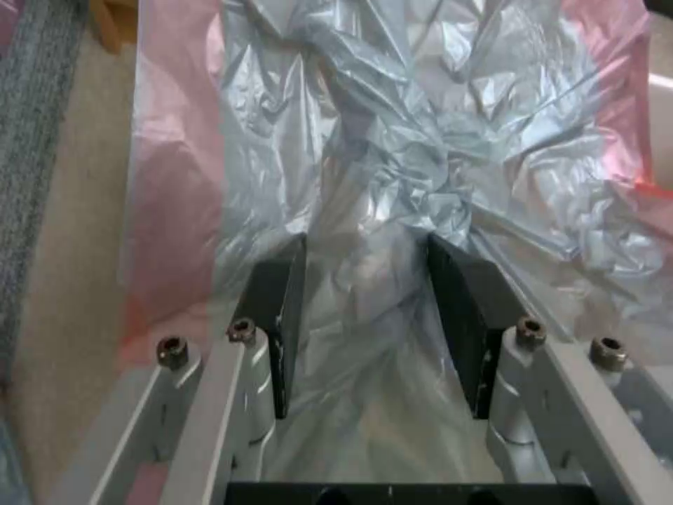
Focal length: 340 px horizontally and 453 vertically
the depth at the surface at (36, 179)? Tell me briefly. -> Looks like 35.5 centimeters.
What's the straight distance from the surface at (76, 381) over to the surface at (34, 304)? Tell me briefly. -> 7.2 centimeters or so.
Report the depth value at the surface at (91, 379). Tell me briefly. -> 32.0 centimeters or so.
